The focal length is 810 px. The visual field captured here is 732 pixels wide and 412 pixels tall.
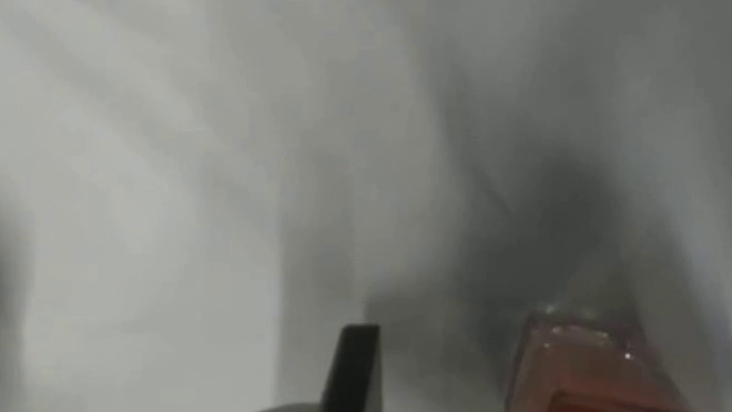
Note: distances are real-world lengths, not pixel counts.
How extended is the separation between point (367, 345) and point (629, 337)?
0.064 m

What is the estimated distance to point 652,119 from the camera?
0.165 metres

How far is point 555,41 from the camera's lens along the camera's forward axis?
16.5 cm

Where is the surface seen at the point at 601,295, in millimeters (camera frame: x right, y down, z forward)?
(51, 20, 172)

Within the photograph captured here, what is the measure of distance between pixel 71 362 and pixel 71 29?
0.238ft

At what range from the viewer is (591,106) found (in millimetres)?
166

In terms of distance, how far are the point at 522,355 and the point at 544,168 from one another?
40 millimetres

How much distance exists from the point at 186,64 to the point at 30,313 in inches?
2.59

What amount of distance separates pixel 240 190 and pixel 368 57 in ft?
0.129

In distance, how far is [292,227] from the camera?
178mm

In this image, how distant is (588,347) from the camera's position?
164mm

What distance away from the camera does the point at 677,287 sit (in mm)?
170

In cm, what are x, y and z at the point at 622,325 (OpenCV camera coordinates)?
(5.6, 2.6, 17.3)

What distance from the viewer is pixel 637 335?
0.173 meters

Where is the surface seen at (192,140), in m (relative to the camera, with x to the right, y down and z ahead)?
(-0.036, -0.014, 0.177)

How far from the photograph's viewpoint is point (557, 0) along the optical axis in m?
0.164

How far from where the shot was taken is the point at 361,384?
0.432 feet

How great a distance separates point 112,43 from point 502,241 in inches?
3.58
